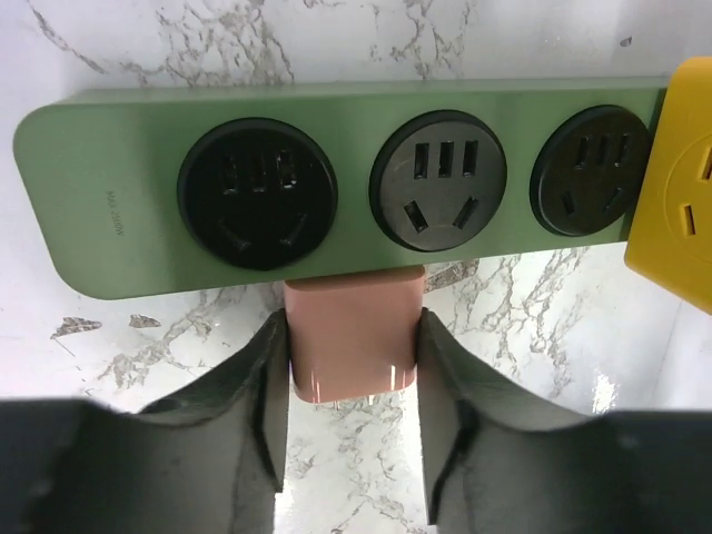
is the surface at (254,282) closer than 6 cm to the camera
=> No.
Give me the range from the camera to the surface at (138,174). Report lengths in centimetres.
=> The depth is 9.4 cm.
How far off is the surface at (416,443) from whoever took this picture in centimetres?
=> Close to 10.3 cm.
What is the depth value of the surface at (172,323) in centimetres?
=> 14.4 cm or so.
